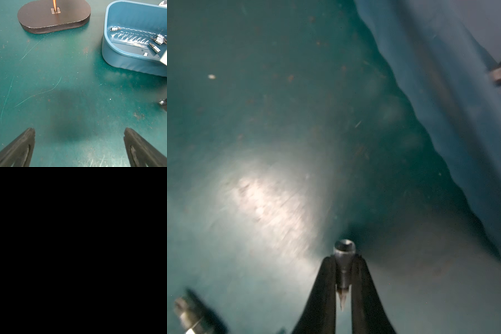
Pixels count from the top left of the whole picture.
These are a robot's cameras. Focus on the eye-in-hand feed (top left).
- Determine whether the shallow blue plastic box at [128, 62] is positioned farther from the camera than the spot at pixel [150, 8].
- no
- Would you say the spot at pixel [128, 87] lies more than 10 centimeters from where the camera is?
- yes
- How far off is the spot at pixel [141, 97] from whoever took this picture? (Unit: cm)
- The spot at pixel [141, 97] sits about 21.1 centimeters away.
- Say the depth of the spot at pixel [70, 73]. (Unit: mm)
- 218 millimeters, roughly.
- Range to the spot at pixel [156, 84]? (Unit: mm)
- Depth: 225 millimeters.
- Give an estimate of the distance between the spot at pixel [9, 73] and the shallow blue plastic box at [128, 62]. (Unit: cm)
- ~26.0 centimeters
